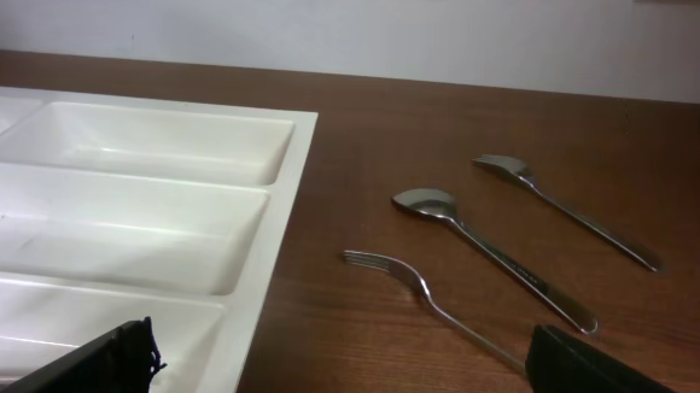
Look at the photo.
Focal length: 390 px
The hand is nearer to either the spoon @ 426,201 or the fork @ 508,168, and that one is the spoon.
